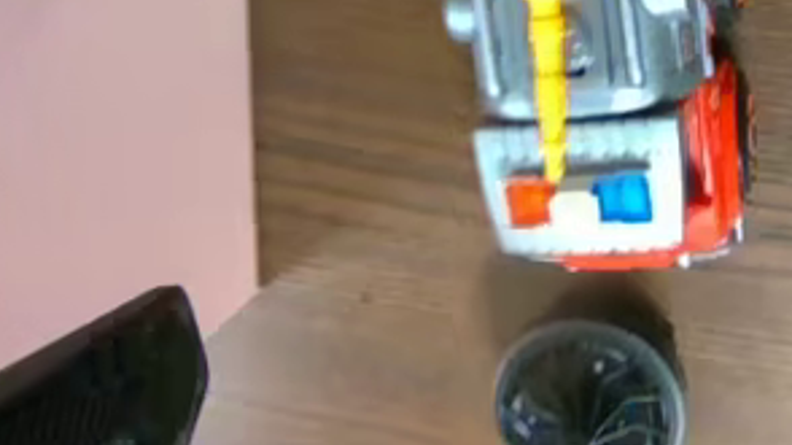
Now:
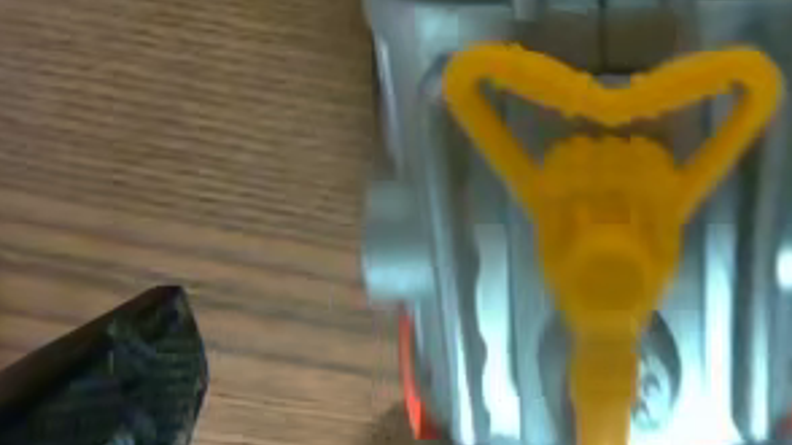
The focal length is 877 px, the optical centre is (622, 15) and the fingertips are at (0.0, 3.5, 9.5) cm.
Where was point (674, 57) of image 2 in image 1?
out of view
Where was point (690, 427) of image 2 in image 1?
[609, 92]
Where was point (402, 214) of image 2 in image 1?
out of view
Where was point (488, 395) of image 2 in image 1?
[504, 73]
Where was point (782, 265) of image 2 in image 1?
out of view
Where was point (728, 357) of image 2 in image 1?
[625, 50]
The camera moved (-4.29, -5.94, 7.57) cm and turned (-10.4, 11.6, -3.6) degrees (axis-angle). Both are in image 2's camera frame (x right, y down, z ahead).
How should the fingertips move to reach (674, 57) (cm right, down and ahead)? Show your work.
Same point in image 1: out of view, so can't triangulate
Depth by eye ~ 7.8 cm
Right of the camera = (x - centre x) * depth / focal length = (674 - 622) * 7.8 / 877 = 0.5 cm
Down from the camera = (y - centre y) * depth / focal length = (57 - 15) * 7.8 / 877 = 0.4 cm
Offset = (right, down, depth) - fingertips = (0.5, 0.4, 7.8) - (0.0, 3.5, 9.5) = (0.5, -3.1, -1.7) cm
Between the fingers? no
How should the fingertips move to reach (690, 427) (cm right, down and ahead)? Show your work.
Same point in image 1: (609, 92)
Lens distortion: small
With the camera's turn undone = (609, 92) rotated by (10.4, -11.6, 3.6) degrees = (428, -75)
Disparity in y = -75 - 427 = -502 px
Pixels from centre = -75 - 15 = -90 px
Depth = (focal length * move down - pixels from centre * move ahead) / disparity = (877 * (-5.94) - (-90) * 7.57) / (-502) = (-5209.38 - (-681.3)) / (-502) = -4528.08 / (-502) = 9.0 cm
Right of the camera = (x - centre x) * depth / focal length = (690 - 622) * 9.0 / 877 = 0.7 cm
Down from the camera = (y - centre y) * depth / focal length = (427 - 15) * 9.0 / 877 = 4.2 cm
Offset = (right, down, depth) - fingertips = (0.7, 4.2, 9.0) - (0.0, 3.5, 9.5) = (0.7, 0.7, -0.5) cm
Between the fingers? yes
